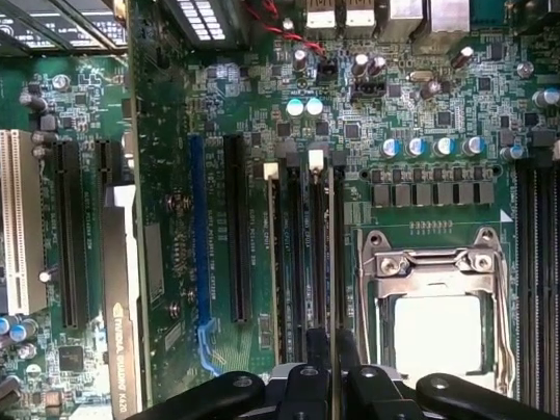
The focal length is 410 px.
Distance from the surface at x=526, y=130 to the surface at x=117, y=109?
1: 43 centimeters
2: 20 centimeters
3: 30 centimeters
Answer: 2
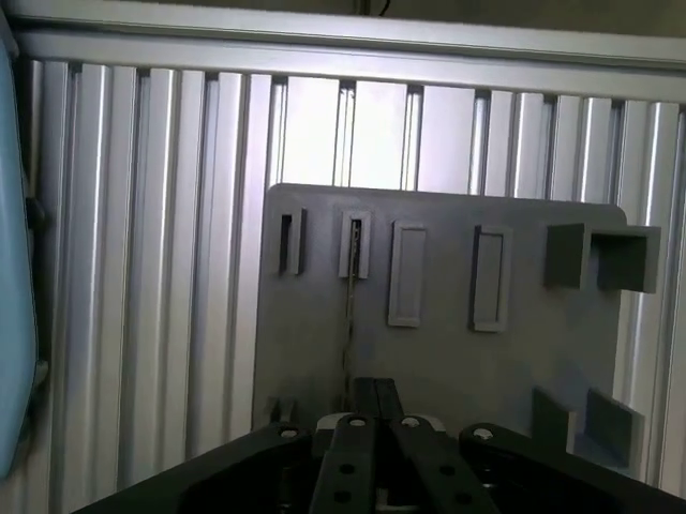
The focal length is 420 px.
Distance from the surface at x=401, y=81 to the surface at x=545, y=457?
1: 10 centimeters
2: 22 centimeters
Answer: 2
